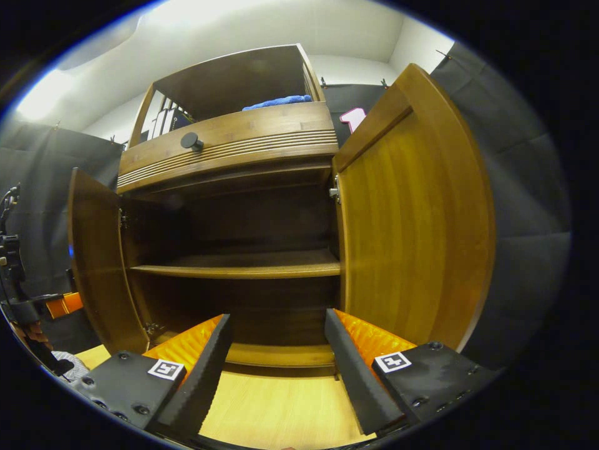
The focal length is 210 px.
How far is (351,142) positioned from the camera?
9.15 inches

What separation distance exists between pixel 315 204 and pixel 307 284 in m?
0.355

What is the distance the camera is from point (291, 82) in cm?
60.8

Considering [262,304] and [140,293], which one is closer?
[140,293]

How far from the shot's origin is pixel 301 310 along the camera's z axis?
0.747 meters

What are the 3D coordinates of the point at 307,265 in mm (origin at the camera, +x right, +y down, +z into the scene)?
(18, 98, 424)

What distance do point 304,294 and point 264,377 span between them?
407 millimetres

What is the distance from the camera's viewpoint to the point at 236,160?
350 mm

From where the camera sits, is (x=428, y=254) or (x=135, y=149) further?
(x=135, y=149)

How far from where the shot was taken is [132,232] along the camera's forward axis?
0.414 m

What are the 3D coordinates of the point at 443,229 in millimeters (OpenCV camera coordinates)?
(90, 2, 101)

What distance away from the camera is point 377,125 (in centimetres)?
15.4

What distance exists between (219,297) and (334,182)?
2.383 feet

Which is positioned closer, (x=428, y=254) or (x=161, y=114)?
(x=428, y=254)

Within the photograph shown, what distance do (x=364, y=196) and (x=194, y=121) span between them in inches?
26.20

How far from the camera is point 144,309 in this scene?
15.83 inches

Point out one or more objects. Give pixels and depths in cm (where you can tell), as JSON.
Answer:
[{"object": "blue cloth", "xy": [276, 101], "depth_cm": 38.9}, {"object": "bare inner shelf", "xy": [245, 267], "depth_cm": 42.1}, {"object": "brown wooden shoe cabinet", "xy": [226, 147], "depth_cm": 35.4}, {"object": "black knob", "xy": [191, 141], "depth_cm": 31.9}, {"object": "light wooden table", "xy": [276, 406]}]

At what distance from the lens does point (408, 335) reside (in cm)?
12.6
